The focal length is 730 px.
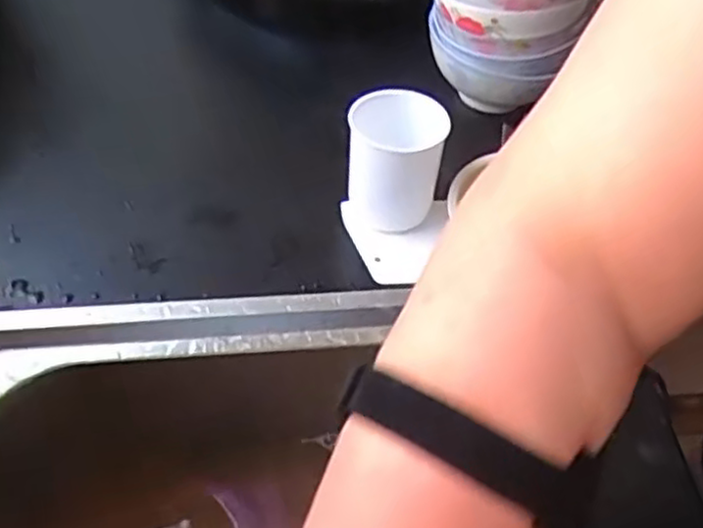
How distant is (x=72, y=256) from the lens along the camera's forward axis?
1.703 ft

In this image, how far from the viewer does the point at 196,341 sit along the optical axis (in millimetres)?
475

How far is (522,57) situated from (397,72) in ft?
0.511

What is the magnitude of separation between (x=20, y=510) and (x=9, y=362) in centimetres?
9.5

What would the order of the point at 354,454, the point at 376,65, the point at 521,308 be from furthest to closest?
the point at 376,65 → the point at 354,454 → the point at 521,308

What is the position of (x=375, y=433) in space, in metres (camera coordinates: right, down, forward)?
(0.008, 0.060, 0.257)

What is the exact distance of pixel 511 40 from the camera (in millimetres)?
542

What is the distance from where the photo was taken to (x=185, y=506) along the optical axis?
54.0cm

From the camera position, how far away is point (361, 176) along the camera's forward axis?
521mm

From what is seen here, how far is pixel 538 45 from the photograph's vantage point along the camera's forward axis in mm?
543

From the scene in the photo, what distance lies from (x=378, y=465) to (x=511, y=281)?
0.259 feet

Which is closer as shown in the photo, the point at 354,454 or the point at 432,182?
the point at 354,454

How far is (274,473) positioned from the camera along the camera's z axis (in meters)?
0.550

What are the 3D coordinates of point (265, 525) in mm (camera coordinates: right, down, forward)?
(-62, 189, 528)

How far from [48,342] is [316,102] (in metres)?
0.377

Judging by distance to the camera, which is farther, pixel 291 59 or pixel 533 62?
pixel 291 59

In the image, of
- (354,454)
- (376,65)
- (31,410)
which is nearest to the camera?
(354,454)

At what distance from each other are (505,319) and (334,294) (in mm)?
268

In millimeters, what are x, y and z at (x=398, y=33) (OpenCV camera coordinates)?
(43, -210, 664)

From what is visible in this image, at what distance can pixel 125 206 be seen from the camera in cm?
54.6

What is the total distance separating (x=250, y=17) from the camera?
0.699 meters

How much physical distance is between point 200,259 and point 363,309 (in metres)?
0.122

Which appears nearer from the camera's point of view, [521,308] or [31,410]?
[521,308]
